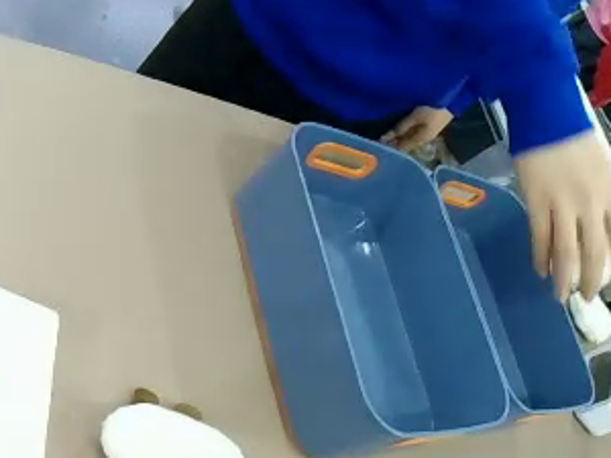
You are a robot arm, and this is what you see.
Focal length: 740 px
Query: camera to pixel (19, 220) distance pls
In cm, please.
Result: 50.0 centimetres
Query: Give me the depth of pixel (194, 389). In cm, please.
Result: 53.5 centimetres
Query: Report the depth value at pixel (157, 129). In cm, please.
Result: 63.8 centimetres
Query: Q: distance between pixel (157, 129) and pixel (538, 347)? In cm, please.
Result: 49.8 centimetres
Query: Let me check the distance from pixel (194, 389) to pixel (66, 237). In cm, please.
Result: 14.6 centimetres
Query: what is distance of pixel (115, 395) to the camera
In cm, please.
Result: 48.6 centimetres
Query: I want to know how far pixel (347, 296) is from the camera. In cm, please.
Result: 69.8 centimetres
